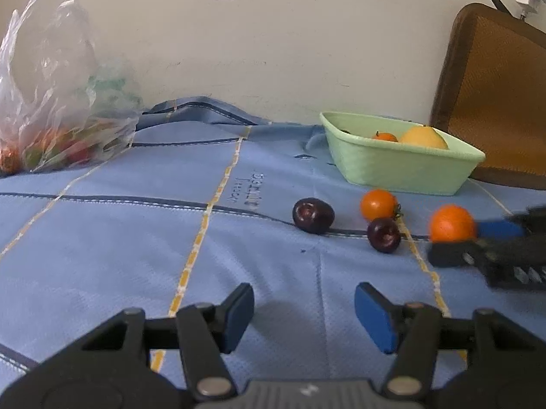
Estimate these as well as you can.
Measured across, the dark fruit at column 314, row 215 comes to 2.9 centimetres.
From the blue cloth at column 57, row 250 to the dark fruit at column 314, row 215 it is 18.8 centimetres.
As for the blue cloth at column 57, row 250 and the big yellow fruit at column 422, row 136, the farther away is the big yellow fruit.
